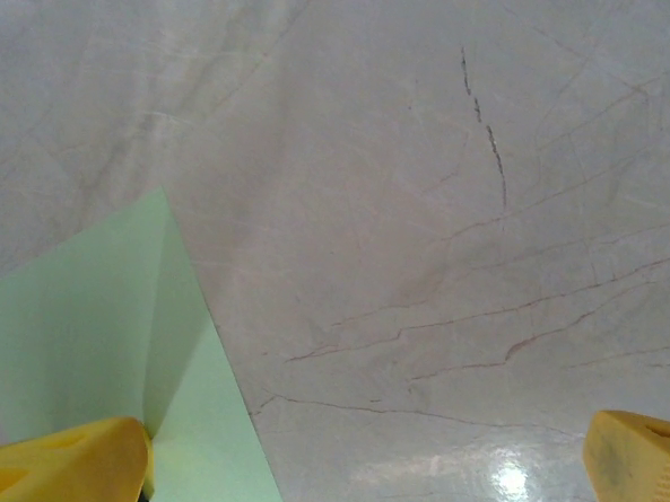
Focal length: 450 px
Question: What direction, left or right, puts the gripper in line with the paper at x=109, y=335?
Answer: The answer is left.

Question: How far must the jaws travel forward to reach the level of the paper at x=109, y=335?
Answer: Something like 10.7 centimetres.

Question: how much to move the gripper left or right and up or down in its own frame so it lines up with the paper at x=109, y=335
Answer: You'd move 12.0 centimetres left and 4.8 centimetres down.

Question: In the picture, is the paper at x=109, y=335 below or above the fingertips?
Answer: In the picture, the paper at x=109, y=335 is above the fingertips.

